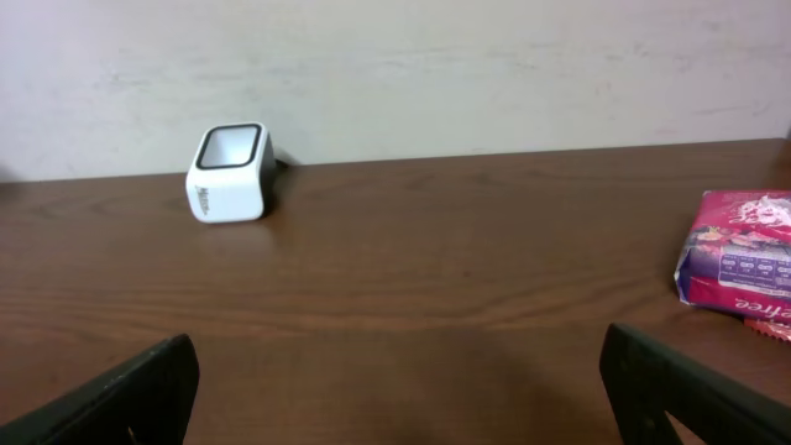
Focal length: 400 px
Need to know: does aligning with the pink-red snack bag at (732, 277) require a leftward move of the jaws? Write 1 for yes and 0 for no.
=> 0
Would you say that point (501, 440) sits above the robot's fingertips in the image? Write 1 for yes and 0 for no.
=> 0.
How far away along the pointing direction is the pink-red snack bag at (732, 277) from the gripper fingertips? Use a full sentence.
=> The forward distance from the fingertips along the gripper's pointing direction to the pink-red snack bag at (732, 277) is 0.179 m.
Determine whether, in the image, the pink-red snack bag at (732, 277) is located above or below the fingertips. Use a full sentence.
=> The pink-red snack bag at (732, 277) appears above the fingertips in the image.
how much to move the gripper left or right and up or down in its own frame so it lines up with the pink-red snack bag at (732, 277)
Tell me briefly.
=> Shift 0.250 m to the right and 0.089 m down.
